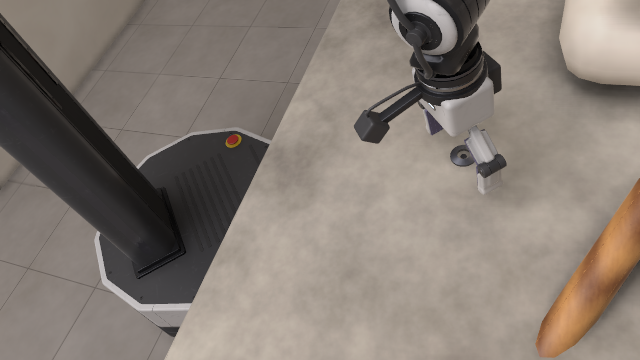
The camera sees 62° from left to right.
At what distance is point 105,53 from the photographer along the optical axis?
241.9 cm

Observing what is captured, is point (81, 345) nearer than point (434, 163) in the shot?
No

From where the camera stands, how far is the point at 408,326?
55.3 cm

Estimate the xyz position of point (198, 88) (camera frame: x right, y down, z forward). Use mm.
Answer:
(-473, -356, 2092)

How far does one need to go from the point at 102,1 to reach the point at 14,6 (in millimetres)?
429

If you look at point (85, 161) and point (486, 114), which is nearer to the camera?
point (486, 114)

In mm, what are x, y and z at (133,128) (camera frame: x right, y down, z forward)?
(-714, -197, 2056)

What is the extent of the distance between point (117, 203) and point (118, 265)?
0.929 ft

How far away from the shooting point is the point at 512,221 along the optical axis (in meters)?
0.590

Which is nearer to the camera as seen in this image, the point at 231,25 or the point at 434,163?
the point at 434,163

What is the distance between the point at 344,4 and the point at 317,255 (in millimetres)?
471

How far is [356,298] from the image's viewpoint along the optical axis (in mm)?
587

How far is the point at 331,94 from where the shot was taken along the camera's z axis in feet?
2.571

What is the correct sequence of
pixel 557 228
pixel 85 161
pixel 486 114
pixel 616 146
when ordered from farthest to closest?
pixel 85 161, pixel 616 146, pixel 557 228, pixel 486 114

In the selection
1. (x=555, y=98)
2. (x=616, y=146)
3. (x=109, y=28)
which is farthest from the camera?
(x=109, y=28)

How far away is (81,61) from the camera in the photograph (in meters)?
2.314

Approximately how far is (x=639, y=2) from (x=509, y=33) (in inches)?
7.68

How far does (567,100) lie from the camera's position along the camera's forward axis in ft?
2.182

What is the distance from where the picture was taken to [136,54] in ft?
7.701

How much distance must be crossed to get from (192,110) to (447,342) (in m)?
1.665

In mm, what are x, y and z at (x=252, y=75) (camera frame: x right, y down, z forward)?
(-258, -399, 2050)

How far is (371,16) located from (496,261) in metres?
0.469

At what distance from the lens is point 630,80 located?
61.2 cm
